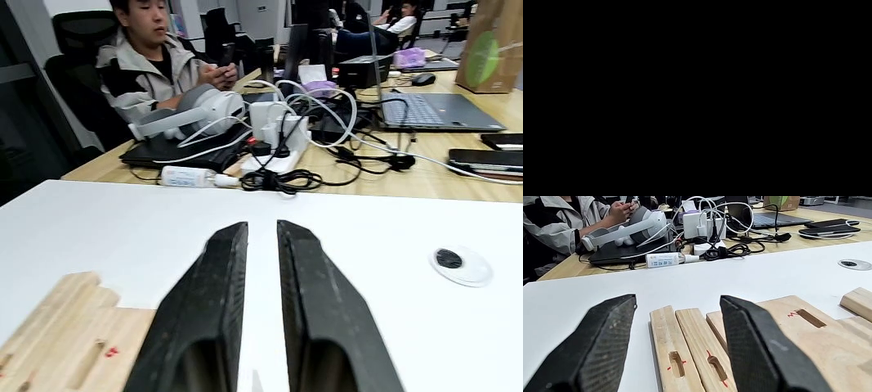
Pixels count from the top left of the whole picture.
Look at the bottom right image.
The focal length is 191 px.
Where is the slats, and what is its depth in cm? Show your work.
Location: (692, 372)
Edge pixels: (661, 386), (698, 372)
Span in pixels = √((698 - 661)² + (386 - 372)²) = 40 px
True span ≈ 3.6 cm
Distance from the camera = focal length · true span / span in pixels = 191 · 3.6 / 40 = 17.2 cm
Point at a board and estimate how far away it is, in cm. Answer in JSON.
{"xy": [806, 340], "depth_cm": 20.0}
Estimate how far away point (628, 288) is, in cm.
40.2
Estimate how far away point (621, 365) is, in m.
0.080
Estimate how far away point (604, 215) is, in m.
1.153
